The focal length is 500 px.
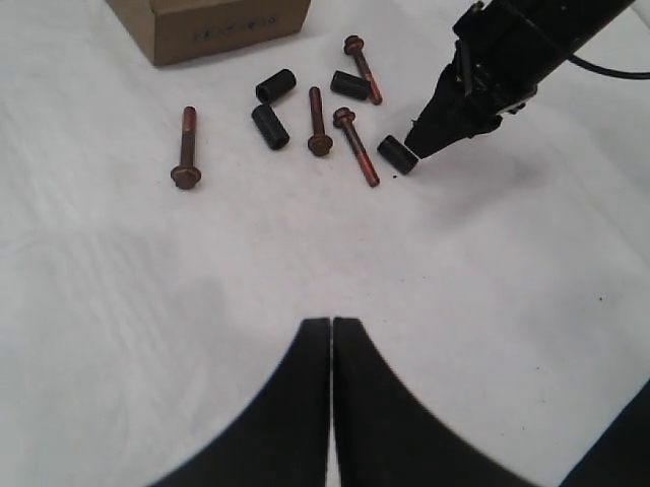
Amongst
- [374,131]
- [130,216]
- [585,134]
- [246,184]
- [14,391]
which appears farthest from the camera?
[585,134]

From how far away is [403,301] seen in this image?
375mm

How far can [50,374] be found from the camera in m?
0.28

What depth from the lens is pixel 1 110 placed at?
354 millimetres

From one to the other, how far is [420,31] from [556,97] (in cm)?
16.8

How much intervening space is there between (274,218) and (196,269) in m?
0.07

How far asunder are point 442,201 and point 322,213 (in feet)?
0.37

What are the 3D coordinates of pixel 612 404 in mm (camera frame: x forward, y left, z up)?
(385, -218, -139)

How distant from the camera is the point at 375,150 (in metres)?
0.44

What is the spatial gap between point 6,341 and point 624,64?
2.348 feet

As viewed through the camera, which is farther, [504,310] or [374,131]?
[374,131]

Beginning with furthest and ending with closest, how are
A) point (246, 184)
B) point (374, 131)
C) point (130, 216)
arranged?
point (374, 131), point (246, 184), point (130, 216)

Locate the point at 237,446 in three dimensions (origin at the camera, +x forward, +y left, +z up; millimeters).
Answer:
(67, 12, -30)

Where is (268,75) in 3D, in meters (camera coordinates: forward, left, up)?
(0.450, 0.051, 0.131)

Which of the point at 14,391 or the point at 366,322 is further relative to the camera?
the point at 366,322

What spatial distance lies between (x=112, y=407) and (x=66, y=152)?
17.8cm

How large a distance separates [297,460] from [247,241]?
0.993 ft

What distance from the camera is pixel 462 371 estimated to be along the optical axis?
360mm

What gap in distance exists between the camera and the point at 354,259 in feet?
1.25

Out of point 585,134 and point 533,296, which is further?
point 585,134

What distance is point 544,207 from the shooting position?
47.1 cm

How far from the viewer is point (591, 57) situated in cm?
62.9

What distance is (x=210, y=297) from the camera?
1.092ft
